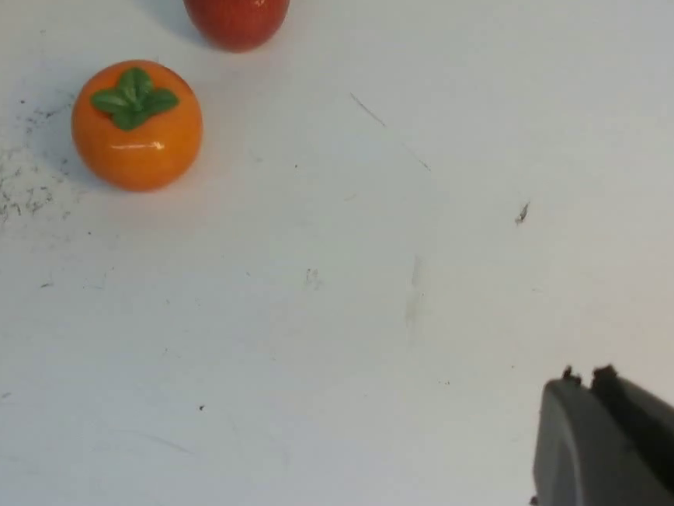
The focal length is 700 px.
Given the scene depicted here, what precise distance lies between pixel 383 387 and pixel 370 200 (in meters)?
0.139

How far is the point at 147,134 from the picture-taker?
17.04 inches

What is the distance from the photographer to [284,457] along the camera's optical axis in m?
0.385

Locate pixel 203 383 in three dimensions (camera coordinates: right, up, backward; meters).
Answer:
(-0.077, -0.076, -0.405)

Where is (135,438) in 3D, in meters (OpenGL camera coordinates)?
(-0.111, -0.102, -0.384)

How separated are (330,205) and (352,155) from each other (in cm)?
4.9

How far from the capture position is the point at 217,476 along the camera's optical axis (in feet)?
1.234

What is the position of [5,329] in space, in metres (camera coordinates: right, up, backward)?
(-0.198, -0.046, -0.413)

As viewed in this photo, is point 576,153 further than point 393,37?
No

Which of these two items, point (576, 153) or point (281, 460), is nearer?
point (281, 460)

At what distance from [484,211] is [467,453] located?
6.79 inches

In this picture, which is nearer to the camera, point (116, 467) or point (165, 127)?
point (116, 467)

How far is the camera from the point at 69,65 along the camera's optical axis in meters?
0.538

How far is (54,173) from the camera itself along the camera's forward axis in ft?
1.575

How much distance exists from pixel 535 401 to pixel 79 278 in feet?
0.939

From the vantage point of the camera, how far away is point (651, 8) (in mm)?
631

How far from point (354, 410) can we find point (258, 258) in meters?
0.118

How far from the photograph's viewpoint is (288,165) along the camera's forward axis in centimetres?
50.1

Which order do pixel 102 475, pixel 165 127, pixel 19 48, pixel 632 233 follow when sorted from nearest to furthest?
pixel 102 475 < pixel 165 127 < pixel 632 233 < pixel 19 48

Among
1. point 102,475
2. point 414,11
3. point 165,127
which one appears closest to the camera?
point 102,475

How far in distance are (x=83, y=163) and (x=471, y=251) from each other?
273mm

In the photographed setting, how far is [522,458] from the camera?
0.395 meters

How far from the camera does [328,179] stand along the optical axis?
497 mm
